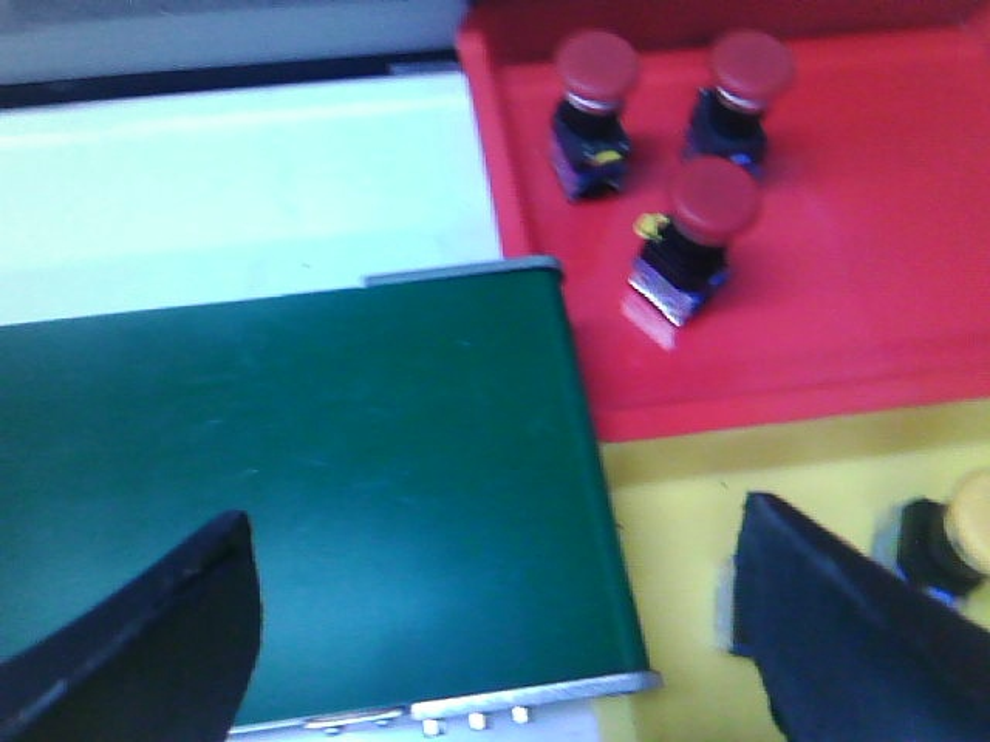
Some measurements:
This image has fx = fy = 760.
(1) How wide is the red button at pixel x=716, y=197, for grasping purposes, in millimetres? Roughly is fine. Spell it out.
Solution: thirty-four millimetres
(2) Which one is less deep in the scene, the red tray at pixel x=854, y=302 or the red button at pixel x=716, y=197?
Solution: the red button
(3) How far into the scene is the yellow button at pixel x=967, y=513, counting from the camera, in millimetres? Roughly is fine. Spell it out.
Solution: two hundred sixty-two millimetres
